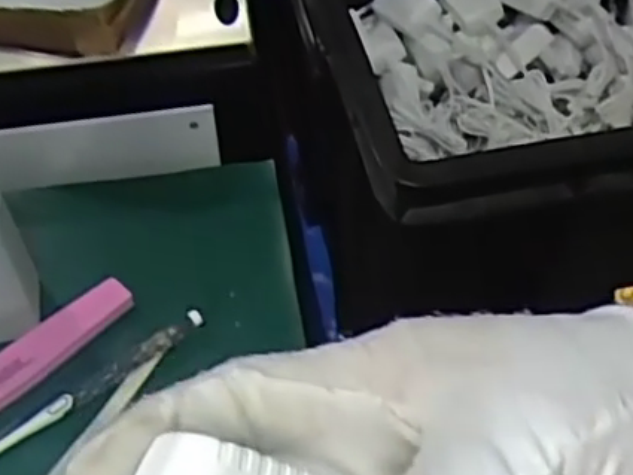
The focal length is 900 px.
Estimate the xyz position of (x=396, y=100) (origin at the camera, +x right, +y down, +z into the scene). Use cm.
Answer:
(6.8, -11.6, 75.8)

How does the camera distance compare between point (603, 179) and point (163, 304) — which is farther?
point (163, 304)

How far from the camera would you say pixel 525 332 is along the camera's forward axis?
228 millimetres

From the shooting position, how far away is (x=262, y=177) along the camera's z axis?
677 mm

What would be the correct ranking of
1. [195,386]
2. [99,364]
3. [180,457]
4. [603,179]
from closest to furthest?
[180,457], [195,386], [603,179], [99,364]

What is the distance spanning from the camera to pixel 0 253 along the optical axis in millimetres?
533

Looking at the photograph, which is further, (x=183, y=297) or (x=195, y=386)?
(x=183, y=297)

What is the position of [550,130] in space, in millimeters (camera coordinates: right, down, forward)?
(198, -91, 761)

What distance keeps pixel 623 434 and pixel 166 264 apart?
0.45 meters

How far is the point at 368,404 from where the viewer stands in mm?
219

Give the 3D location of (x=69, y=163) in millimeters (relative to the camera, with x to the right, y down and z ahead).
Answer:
(-211, -64, 762)

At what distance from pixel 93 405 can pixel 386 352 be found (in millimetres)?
376

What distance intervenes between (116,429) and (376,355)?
6.5cm

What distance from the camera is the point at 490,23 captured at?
0.82 metres

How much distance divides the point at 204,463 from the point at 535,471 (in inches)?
2.77

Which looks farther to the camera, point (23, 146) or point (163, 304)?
point (23, 146)

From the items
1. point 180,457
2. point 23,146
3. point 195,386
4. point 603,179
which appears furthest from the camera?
point 23,146

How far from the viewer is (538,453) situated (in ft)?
0.63

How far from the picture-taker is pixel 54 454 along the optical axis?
1.803 feet

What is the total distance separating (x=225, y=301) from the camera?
1.982 ft

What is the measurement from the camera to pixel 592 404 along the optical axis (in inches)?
8.00

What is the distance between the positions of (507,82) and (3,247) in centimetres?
48.0

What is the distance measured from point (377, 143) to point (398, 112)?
26.4 centimetres
